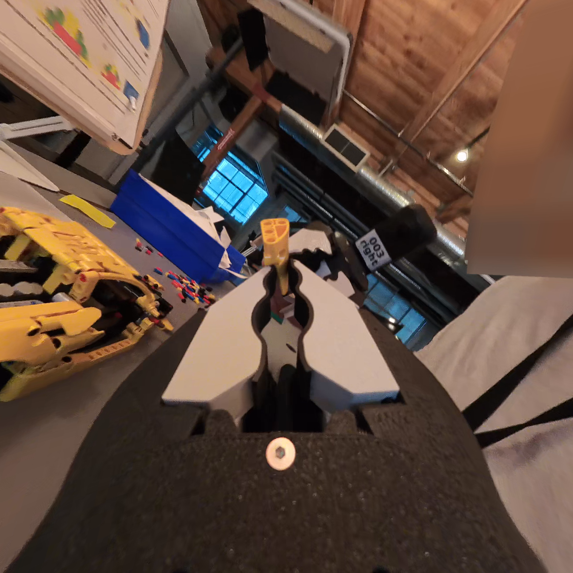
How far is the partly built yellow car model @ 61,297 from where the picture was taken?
14.8 cm
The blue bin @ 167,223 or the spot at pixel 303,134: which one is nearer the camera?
The blue bin @ 167,223
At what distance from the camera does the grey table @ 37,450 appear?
12.0 cm
